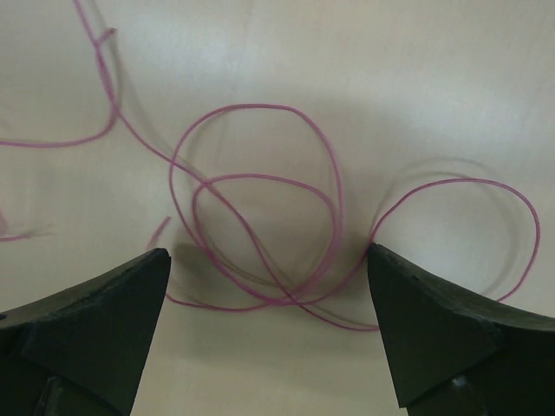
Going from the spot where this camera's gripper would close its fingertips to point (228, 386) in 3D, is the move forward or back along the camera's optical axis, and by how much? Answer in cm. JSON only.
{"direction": "forward", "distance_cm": 2.7}

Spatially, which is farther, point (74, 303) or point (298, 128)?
point (298, 128)

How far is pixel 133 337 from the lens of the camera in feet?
0.366

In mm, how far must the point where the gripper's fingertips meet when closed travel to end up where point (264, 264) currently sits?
9

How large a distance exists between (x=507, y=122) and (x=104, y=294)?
15.4 centimetres

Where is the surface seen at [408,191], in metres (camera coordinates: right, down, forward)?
(0.054, -0.008, 0.142)

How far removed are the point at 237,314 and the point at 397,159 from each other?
3.99 inches

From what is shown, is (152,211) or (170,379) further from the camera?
(170,379)

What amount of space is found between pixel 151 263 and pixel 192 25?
92mm

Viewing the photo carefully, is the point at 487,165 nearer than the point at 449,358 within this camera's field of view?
No

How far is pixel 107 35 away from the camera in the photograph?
0.435 ft

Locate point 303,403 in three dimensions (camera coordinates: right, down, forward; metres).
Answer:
(0.013, 0.100, 0.177)

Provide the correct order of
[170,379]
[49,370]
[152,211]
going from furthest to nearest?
[170,379] → [152,211] → [49,370]

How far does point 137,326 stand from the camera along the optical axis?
11.5 centimetres

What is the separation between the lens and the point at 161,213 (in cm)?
15.2

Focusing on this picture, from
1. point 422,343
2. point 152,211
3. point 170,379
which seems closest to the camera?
point 422,343

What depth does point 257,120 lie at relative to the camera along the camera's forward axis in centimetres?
13.8

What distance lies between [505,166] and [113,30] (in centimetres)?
16.5

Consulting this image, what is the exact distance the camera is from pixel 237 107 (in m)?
0.137

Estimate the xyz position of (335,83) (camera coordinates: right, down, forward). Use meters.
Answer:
(0.022, -0.049, 0.132)

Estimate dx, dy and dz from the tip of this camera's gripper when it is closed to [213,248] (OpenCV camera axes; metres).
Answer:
(-0.024, -0.002, 0.006)

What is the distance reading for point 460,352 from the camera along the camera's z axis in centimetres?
7.3

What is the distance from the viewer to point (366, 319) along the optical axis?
16.0cm

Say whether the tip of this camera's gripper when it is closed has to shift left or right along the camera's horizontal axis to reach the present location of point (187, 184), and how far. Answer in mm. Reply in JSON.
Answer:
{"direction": "left", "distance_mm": 34}

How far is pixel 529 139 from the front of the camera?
0.133 m

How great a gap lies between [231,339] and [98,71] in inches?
5.24
